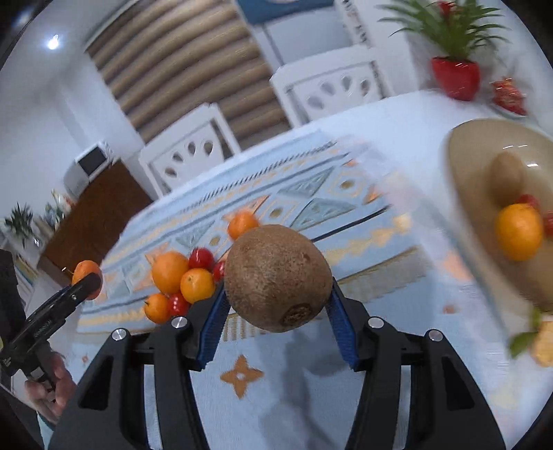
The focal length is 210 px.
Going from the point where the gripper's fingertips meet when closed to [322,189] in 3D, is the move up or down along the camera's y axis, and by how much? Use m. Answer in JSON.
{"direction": "up", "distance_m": 0.089}

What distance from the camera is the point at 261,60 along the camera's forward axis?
1.296 m

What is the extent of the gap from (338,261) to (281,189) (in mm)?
157

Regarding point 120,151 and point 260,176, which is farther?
point 120,151

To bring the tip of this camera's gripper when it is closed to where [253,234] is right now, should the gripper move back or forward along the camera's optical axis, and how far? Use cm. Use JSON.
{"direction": "back", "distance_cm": 1.9}

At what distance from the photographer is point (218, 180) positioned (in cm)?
47.5

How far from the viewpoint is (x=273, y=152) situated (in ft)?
1.496

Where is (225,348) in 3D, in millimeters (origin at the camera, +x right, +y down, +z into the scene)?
(-52, 120, 186)

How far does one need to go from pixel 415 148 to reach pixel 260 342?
355mm

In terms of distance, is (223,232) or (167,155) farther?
(167,155)

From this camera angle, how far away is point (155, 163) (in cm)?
69.1

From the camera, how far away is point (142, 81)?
1.225 meters

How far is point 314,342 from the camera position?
0.518ft

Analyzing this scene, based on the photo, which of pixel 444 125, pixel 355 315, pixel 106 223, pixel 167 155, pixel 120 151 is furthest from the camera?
pixel 120 151

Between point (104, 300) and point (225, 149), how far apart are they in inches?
24.30

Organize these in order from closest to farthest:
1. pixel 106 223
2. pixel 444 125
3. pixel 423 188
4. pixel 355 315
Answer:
pixel 355 315 < pixel 423 188 < pixel 444 125 < pixel 106 223

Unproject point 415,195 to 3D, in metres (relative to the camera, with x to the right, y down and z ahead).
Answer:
(0.164, -0.039, 0.211)

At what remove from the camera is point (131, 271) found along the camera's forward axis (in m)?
0.370

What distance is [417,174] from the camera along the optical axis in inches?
9.52

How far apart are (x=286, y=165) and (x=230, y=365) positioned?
0.311 metres

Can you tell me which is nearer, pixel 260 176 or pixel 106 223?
pixel 260 176

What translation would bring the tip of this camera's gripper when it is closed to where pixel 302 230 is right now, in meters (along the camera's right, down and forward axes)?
(0.029, -0.034, 0.118)

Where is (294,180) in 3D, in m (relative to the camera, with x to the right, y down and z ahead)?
(0.027, -0.072, 0.318)

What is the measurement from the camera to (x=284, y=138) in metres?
0.501

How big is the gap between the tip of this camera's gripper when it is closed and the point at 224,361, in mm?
117

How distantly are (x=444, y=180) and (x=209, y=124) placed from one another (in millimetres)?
687

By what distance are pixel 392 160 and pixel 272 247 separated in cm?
28.3
